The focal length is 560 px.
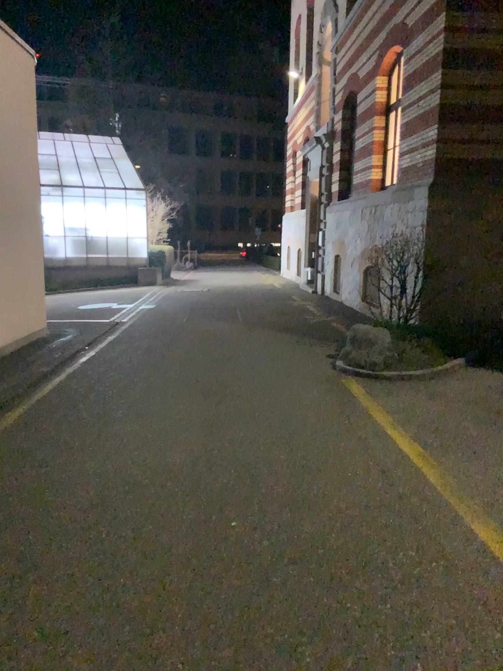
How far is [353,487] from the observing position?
3410mm

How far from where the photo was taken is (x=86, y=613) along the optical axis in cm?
229

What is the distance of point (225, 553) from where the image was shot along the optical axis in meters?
2.72

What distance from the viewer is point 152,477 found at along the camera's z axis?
3602 millimetres

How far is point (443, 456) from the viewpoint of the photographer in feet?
12.7

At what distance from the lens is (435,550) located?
8.90 feet

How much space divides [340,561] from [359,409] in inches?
92.8

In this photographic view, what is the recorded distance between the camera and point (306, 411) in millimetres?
4883

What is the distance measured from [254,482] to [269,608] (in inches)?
47.8

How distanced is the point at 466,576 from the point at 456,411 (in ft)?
7.99

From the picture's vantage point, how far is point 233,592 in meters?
2.42

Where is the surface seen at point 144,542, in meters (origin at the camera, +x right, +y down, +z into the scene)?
(-0.54, 1.09, 2.83)

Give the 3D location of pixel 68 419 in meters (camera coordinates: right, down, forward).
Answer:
(-1.55, 0.77, 4.72)

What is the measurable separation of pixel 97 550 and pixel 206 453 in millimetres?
1312

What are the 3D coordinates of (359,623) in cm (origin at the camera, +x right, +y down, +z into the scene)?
(43, 117, 221)

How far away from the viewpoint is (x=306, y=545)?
2.78m

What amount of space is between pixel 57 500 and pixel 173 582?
3.76 ft
